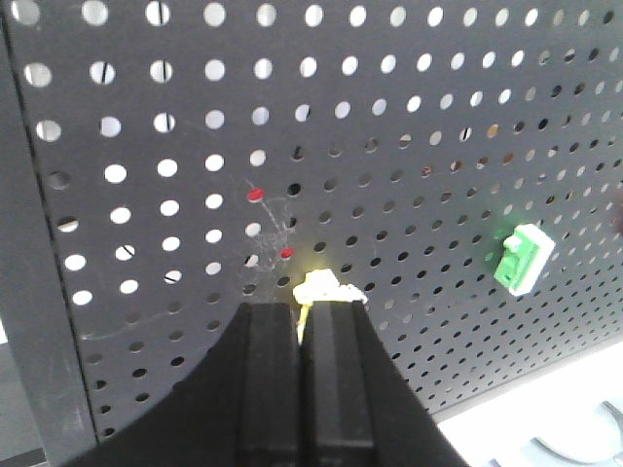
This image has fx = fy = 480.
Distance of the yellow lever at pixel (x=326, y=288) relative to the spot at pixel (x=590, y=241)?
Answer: Approximately 21.8 cm.
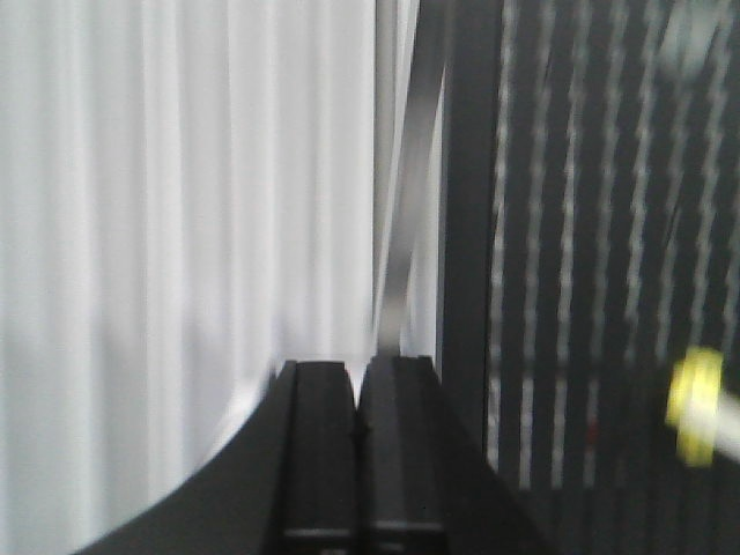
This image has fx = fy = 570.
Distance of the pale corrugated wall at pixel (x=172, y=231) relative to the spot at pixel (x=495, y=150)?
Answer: Approximately 80.5 cm.
